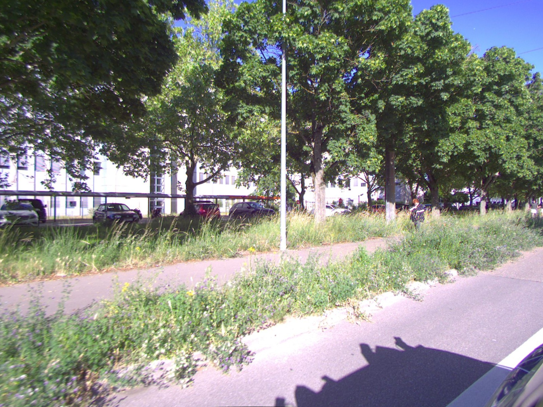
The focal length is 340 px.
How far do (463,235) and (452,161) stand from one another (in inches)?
499

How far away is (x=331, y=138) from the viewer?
39.1ft

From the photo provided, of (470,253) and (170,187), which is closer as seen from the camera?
(470,253)

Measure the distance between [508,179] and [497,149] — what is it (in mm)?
19385

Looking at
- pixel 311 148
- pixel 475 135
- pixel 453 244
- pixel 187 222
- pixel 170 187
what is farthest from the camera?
pixel 170 187

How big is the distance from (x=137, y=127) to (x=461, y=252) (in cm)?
1534

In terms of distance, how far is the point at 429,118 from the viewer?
41.4 feet

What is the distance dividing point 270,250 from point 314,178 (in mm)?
5159

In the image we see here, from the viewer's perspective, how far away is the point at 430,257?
7.72 meters

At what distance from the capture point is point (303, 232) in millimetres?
10728

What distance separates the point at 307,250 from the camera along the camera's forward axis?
9376mm

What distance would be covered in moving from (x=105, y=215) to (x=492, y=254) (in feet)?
56.6

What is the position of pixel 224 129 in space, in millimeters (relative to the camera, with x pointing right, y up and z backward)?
(-2740, 4124, -19271)

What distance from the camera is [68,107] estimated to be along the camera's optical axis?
6.77m

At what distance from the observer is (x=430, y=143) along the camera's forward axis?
14.9m

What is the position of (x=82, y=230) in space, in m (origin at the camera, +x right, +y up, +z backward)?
(-9.01, -1.25, -15.62)

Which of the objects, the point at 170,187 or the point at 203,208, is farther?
the point at 170,187

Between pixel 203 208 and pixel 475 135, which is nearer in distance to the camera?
pixel 475 135

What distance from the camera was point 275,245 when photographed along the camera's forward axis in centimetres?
976

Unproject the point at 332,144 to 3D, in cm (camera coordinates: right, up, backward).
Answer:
(205, 194, -1164)

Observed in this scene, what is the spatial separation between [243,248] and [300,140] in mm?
7805

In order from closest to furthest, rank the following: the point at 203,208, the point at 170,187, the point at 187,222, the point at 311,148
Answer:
the point at 311,148
the point at 187,222
the point at 203,208
the point at 170,187

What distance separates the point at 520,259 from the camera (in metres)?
9.13
